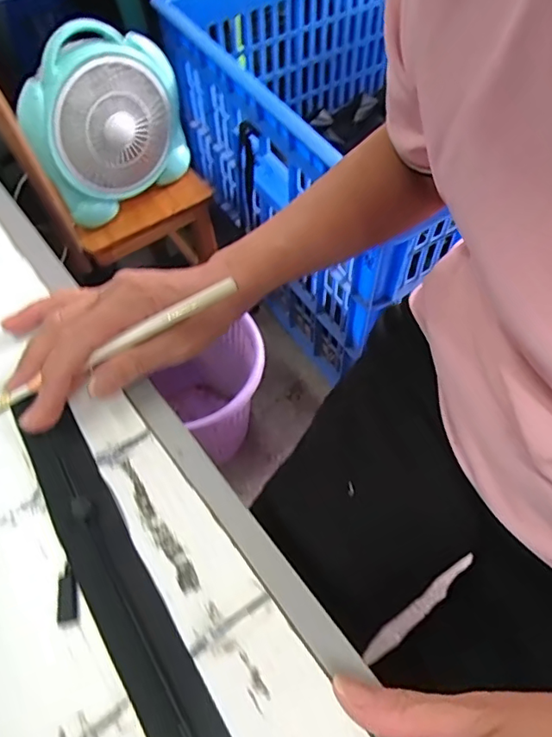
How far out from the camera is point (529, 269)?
0.251 metres

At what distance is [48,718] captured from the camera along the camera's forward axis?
9.77 inches

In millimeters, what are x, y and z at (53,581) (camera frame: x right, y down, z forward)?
(-112, 107, 276)

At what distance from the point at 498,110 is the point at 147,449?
0.802ft

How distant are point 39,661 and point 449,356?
0.988 ft

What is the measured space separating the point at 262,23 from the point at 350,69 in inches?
10.22

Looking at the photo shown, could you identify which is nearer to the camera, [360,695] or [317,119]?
[360,695]

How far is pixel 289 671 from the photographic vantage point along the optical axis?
10.12 inches

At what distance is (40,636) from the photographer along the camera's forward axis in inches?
10.37

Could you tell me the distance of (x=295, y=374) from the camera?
118.0 centimetres

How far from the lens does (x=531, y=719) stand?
0.711ft

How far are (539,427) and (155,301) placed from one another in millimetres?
230

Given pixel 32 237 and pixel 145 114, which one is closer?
pixel 32 237

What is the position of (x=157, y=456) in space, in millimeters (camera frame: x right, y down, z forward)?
(-68, 50, 313)

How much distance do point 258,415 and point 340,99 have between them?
746mm

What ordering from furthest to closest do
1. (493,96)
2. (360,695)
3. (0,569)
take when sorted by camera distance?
(0,569) > (360,695) > (493,96)

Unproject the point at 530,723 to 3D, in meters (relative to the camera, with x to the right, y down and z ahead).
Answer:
(0.099, 0.139, 0.216)

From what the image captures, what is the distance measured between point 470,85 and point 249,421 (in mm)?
959

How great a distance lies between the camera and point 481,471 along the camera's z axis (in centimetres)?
36.8

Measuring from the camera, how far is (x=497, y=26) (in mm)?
210

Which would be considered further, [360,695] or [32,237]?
[32,237]

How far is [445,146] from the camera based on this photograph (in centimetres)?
25.0

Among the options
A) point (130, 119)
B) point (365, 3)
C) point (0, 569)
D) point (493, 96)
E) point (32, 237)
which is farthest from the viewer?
point (365, 3)
